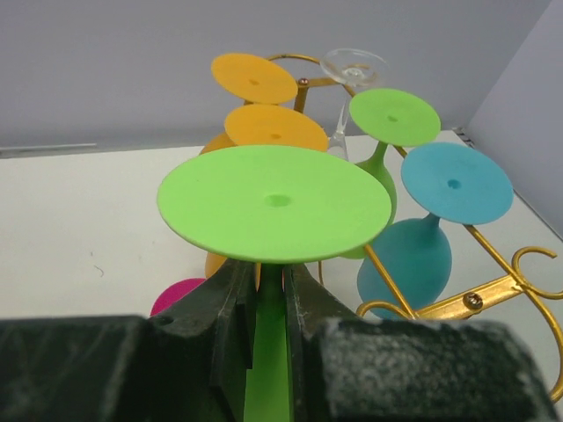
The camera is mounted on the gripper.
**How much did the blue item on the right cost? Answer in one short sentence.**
I can't tell its price from the photo.

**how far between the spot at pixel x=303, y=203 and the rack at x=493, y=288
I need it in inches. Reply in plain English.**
My estimate is 5.8 in.

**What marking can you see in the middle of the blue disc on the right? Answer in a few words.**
A small darker round spot

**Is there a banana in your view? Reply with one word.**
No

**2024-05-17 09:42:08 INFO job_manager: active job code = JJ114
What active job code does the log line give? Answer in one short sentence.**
The active job code is JJ114.

